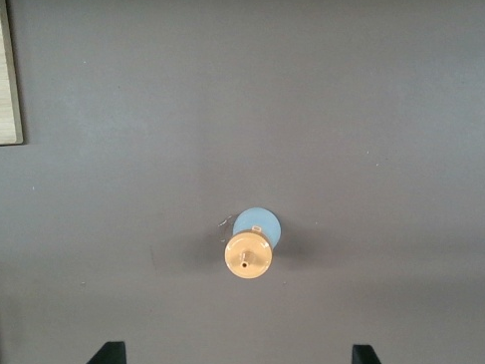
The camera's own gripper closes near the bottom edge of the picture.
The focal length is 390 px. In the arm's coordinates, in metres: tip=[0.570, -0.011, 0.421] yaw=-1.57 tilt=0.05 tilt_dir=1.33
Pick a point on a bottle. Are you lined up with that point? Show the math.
Bottle: at (250, 246)
Where the gripper would land: (267, 240)
Gap right in the picture ≈ -0.019 m
Gap up in the picture ≈ -0.006 m
Picture right, in the arm's axes = (cos(yaw), sin(yaw)) = (cos(-1.57), sin(-1.57)) = (0.001, -1.000)
Picture up, in the arm's axes = (-sin(yaw), cos(yaw)) = (1.000, 0.001)
Move = gap right × picture right + gap up × picture up = -0.019 × (0.001, -1.000) + (-0.006) × (1.000, 0.001) = (-0.006, 0.019) m
Goal = tip + move = (0.570, -0.011) + (-0.006, 0.019) = (0.564, 0.008) m
Length of the move = √((-0.006)² + 0.019²) = 0.01992 m
Lined up (within 0.02 m)? 0.01992 < 0.02, so yes
